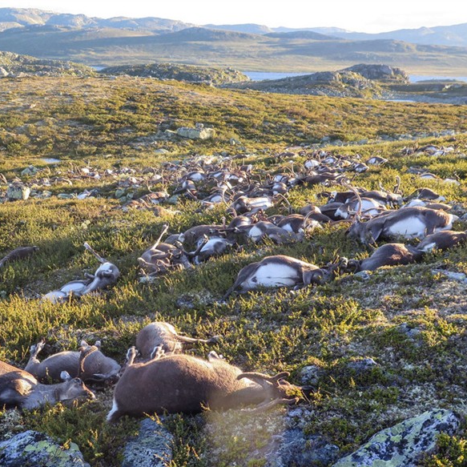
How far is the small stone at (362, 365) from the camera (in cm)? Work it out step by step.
Edges: (347, 367), (377, 363)
Physical span ≈ 28.7 cm
Apparent span = √((377 − 347)² + (367 − 363)²) = 30 px
Focal length ≈ 430 px
Distance from the camera = focal length × physical span ÷ apparent span = 430 × 28.7 ÷ 30 = 411.4 cm
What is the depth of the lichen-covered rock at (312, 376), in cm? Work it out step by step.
Edges: (299, 374), (323, 374)
Physical span ≈ 22.4 cm
Apparent span = 323 − 299 = 24 px
Distance from the camera = focal length × physical span ÷ apparent span = 430 × 22.4 ÷ 24 = 401.3 cm
